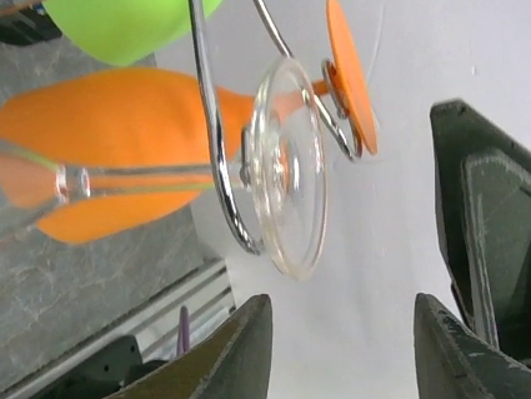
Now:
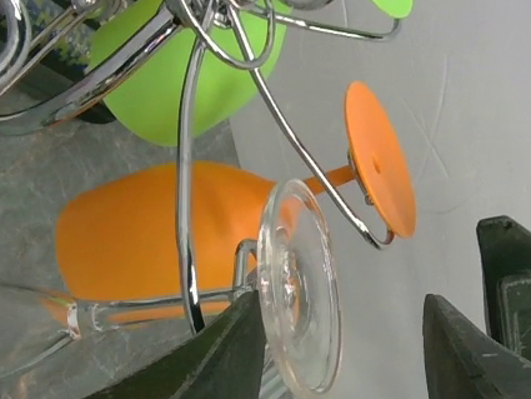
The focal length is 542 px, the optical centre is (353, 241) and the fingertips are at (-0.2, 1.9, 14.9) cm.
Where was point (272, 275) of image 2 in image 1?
[263, 156]
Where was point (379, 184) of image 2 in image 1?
[354, 94]
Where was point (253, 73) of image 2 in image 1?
out of view
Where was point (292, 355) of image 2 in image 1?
[279, 234]
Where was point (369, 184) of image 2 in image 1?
[348, 91]
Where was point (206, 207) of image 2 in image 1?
[172, 113]
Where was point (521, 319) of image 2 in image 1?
[485, 202]
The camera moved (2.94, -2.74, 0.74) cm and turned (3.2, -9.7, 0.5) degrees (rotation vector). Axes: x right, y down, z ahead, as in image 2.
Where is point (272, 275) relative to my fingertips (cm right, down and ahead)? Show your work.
In image 1: (263, 156)
Lens distortion: small
Corrected for the turn = (263, 156) rotated by (-3.2, 9.7, -0.5) degrees = (355, 188)
Shift in y = 188 - 275 = -87 px
Pixels from centre = 188 - 241 = -53 px
Depth = (focal length · move down - pixels from centre · move ahead) / shift = (542 · (-2.74) - (-53) · 0.74) / (-87) = (-1485.08 - (-39.22)) / (-87) = -1445.86 / (-87) = 16.6 cm
Right of the camera = (x - centre x) · depth / focal length = (272 - 353) · 16.6 / 542 = -2.5 cm
Down from the camera = (y - centre y) · depth / focal length = (275 - 241) · 16.6 / 542 = 1.0 cm
From the fingertips = (right, down, depth) - fingertips = (-2.5, 1.0, 16.6) - (-0.2, 1.9, 14.9) = (-2.3, -0.9, 1.7) cm
If I closed now, would that point be between the fingertips? no
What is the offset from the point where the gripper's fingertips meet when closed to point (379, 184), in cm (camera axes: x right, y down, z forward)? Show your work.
In image 1: (354, 94)
Lens distortion: small
Corrected for the turn = (354, 94) rotated by (-3.2, 9.7, -0.5) degrees = (445, 124)
Shift in x = 445 - 379 = 66 px
Pixels from centre = 445 - 353 = 92 px
Depth = (focal length · move right - pixels from centre · move ahead) / shift = (542 · 2.94 - 92 · 0.74) / 66 = (1593.48 - 68.08) / 66 = 1525.4 / 66 = 23.1 cm
Right of the camera = (x - centre x) · depth / focal length = (379 - 353) · 23.1 / 542 = 1.1 cm
Down from the camera = (y - centre y) · depth / focal length = (184 - 241) · 23.1 / 542 = -2.4 cm
From the fingertips = (right, down, depth) - fingertips = (1.1, -2.4, 23.1) - (-0.2, 1.9, 14.9) = (1.3, -4.3, 8.2) cm
If I closed now, would that point be between the fingertips? no
